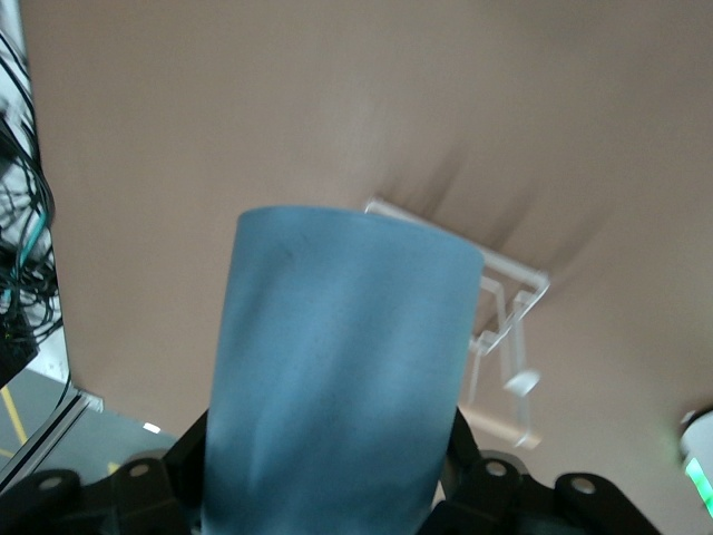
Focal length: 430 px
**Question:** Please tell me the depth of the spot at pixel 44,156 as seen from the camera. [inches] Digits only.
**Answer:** 21.5

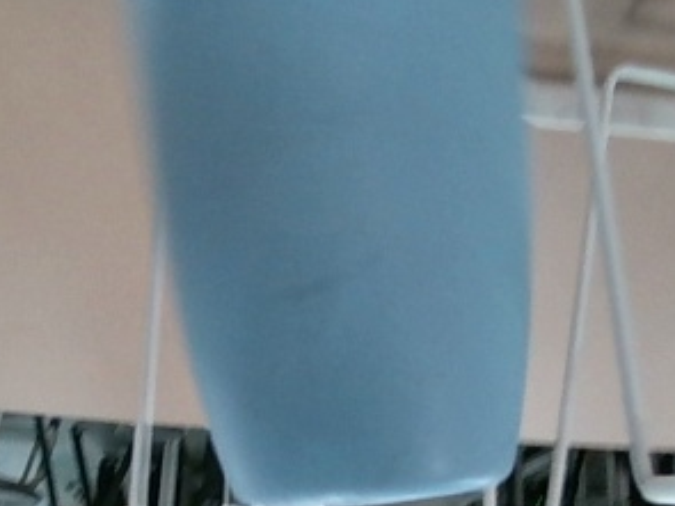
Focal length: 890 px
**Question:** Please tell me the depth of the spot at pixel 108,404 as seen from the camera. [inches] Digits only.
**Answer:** 32.4

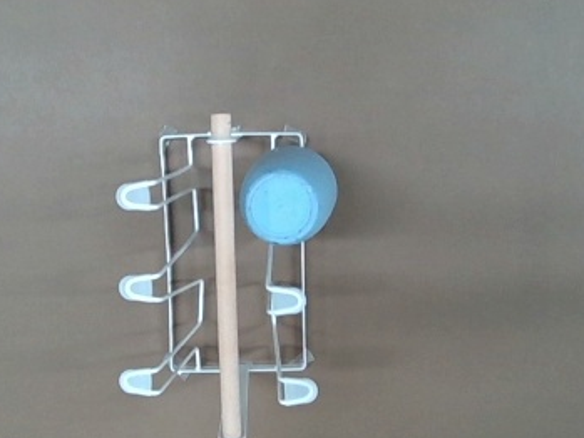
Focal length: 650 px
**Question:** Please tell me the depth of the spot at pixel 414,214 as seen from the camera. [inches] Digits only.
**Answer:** 24.6

